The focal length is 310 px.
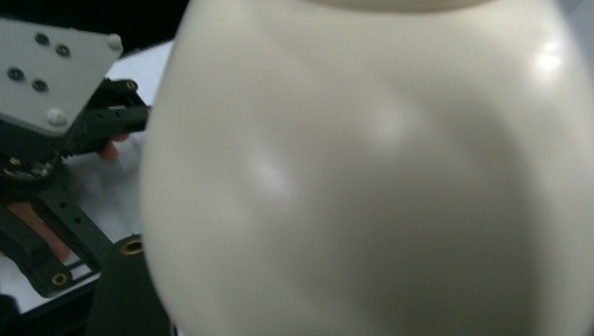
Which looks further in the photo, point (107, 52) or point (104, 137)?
point (104, 137)

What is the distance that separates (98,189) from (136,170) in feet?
0.097

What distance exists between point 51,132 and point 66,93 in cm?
1.8

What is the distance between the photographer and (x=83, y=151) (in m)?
0.209

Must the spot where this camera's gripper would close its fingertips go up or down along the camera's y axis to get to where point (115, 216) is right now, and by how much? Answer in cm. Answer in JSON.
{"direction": "down", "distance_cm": 2.8}

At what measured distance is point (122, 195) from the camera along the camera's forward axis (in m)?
0.224

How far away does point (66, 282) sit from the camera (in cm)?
13.9

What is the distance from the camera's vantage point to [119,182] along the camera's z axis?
23.0 centimetres

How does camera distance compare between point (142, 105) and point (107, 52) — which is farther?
point (142, 105)

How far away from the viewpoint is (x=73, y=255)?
15.0 centimetres

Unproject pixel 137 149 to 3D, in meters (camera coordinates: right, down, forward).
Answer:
(-0.128, -0.015, 0.246)

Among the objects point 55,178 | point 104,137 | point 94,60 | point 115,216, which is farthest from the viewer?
point 115,216

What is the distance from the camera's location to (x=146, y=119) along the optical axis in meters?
0.205

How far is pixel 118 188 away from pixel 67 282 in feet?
0.326

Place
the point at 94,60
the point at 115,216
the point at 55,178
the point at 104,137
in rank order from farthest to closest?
the point at 115,216, the point at 104,137, the point at 55,178, the point at 94,60

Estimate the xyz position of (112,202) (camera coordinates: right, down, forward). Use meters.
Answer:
(-0.134, 0.025, 0.221)

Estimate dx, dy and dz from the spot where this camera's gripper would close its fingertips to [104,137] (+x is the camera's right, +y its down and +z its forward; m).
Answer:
(-0.131, -0.025, 0.081)

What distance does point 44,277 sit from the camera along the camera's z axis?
13.5 cm

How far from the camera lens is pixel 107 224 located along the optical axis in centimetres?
21.1

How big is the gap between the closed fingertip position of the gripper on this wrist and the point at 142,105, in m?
0.160

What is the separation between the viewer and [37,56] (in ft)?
0.391

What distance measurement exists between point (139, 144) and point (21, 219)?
0.116 meters

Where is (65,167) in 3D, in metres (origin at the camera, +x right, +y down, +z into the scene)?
(-0.124, 0.000, 0.162)

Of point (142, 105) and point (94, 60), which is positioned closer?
point (94, 60)
